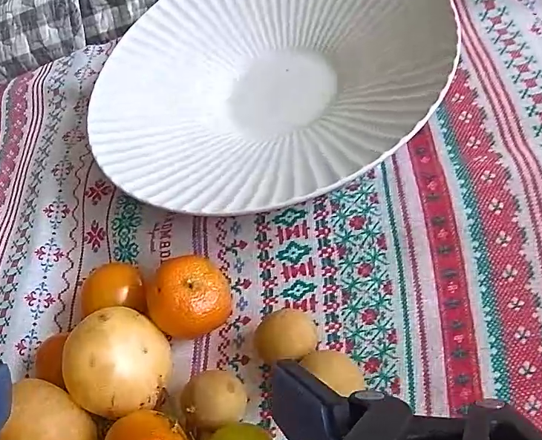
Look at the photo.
depth at pixel (318, 80) (centimeters): 31
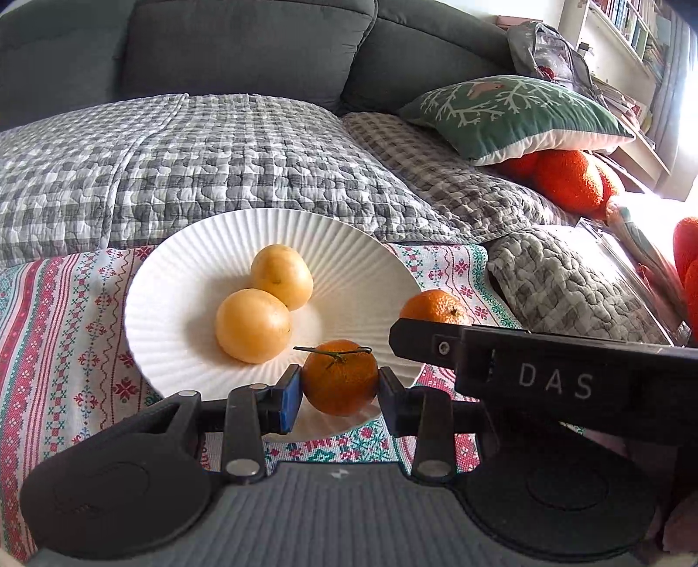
depth at the stemmed mandarin at (340, 377) (centimeters): 13
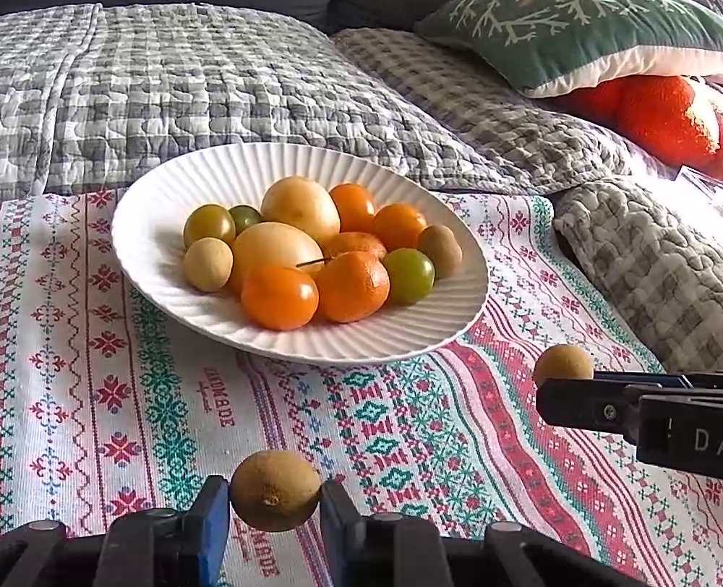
depth at pixel (682, 180) (centimeters): 48
